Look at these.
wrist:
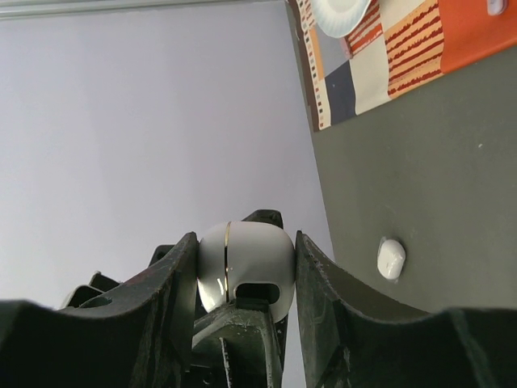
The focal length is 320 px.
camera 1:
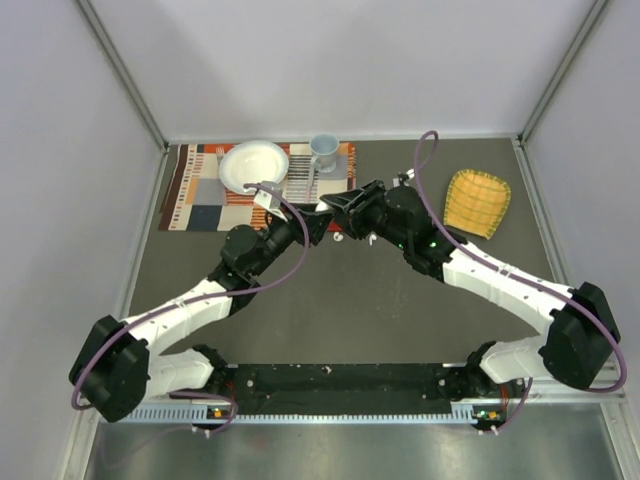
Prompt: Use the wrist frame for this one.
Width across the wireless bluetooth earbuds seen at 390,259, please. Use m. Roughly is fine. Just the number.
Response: 0.04

